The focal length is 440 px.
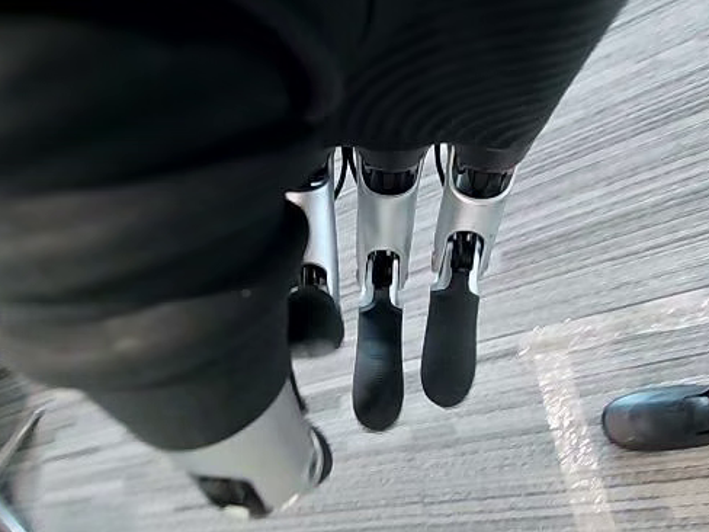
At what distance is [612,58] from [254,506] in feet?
2.222

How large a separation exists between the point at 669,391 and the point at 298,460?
519 mm

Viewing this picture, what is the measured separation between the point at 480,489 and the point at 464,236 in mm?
525

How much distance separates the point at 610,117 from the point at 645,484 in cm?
43.6

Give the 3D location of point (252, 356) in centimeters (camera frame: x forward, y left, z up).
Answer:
(6.7, 1.6, -1.4)

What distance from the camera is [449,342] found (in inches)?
5.18

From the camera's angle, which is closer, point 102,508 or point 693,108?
point 693,108

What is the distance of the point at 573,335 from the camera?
52.7 centimetres

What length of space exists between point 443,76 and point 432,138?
0.015 meters

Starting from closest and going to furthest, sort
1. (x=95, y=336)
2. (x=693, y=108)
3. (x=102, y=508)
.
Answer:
1. (x=95, y=336)
2. (x=693, y=108)
3. (x=102, y=508)

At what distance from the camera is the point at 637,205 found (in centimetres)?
52.3

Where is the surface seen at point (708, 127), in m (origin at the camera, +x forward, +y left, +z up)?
(0.504, -0.402, 0.157)

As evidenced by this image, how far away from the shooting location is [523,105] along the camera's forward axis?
0.073m

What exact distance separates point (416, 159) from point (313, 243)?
0.114 feet

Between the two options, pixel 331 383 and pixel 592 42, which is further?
pixel 331 383

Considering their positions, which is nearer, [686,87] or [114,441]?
[686,87]

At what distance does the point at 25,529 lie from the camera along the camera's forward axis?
3.617ft

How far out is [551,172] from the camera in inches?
22.86

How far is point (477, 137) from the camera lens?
0.265 ft

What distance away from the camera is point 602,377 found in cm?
50.2

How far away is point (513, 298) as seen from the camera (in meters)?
0.571

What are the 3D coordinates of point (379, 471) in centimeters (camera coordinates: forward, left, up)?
(61.7, -3.7, -30.1)

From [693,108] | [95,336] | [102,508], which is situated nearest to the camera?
[95,336]
